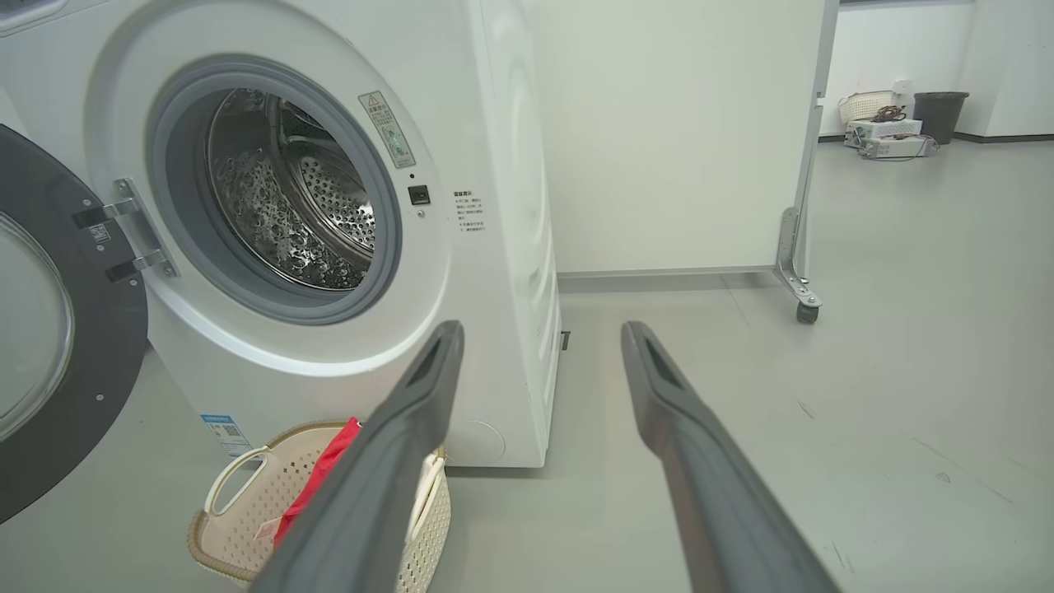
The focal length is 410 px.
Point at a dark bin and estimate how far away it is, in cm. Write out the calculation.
Position in the image: (939, 105)
Opposite edges: (913, 116), (956, 118)
Size in pixels = sqrt((956 - 913)^2 + (118 - 116)^2) = 43 px
Real size: about 21.6 cm
Distance = focal length * real size / size in pixels = 410 * 21.6 / 43 = 206.0 cm
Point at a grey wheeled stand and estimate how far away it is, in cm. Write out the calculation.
Position in the image: (785, 270)
Opposite edges: (781, 219), (806, 323)
Size in pixels = sqrt((806 - 781)^2 + (323 - 219)^2) = 107 px
Real size: about 25.3 cm
Distance = focal length * real size / size in pixels = 410 * 25.3 / 107 = 96.9 cm
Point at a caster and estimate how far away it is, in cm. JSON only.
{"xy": [807, 311], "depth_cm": 90.3}
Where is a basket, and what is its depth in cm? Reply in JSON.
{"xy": [858, 108], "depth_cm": 236.3}
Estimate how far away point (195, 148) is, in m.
0.51
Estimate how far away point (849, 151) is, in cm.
226.4
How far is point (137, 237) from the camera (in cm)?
49.5
